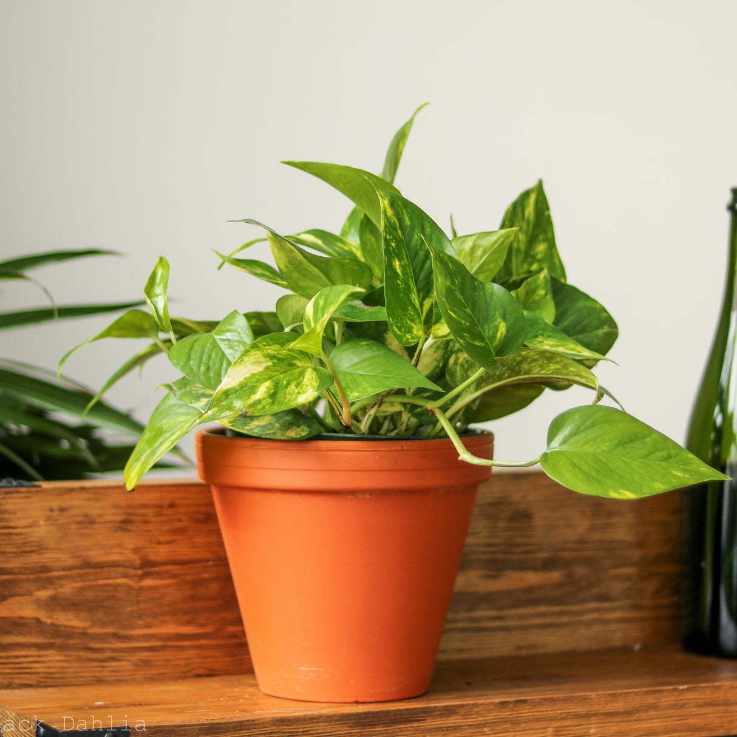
### need width of the green stem at (470,455)
0.5 cm.

### need width of the green pointed leaf tip at (617,456)
4.9 cm.

### need width of the orange clay pot at (343,557)
16.9 cm.

### what length is the green pointed leaf tip at (617,456)
10.8 cm.

### How far apart, point to point, are the green pointed leaf tip at (617,456) and the pothos leaf at (408,266)?
16.6 cm.

